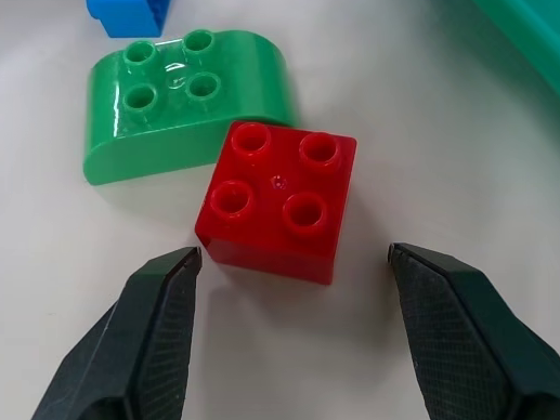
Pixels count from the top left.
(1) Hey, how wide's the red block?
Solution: 3.0 cm.
